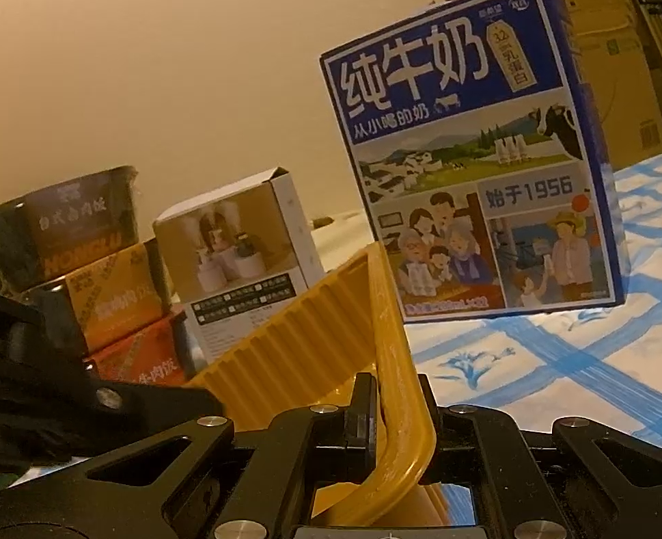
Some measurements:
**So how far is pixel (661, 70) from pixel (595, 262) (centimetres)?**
125.2

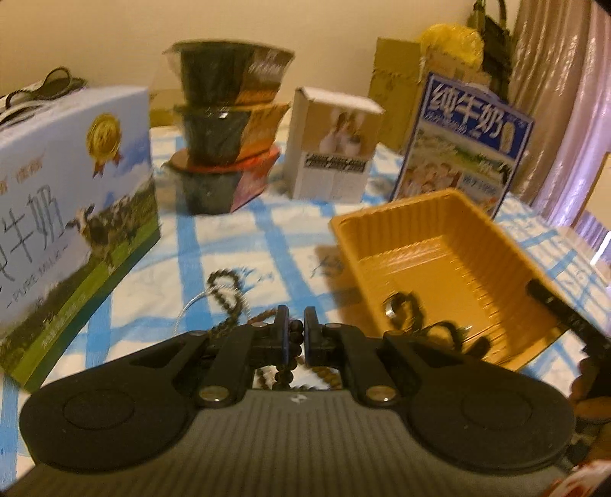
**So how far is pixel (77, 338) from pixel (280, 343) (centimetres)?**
26.3

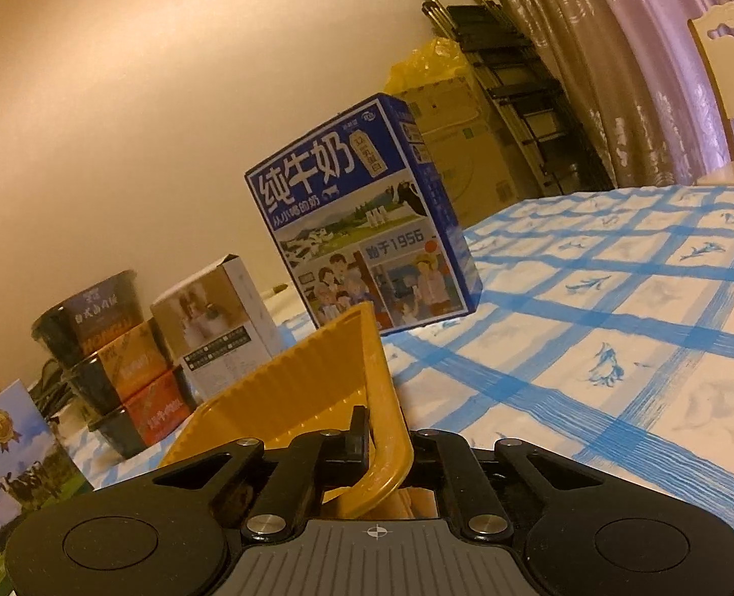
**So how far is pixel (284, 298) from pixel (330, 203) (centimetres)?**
77.5

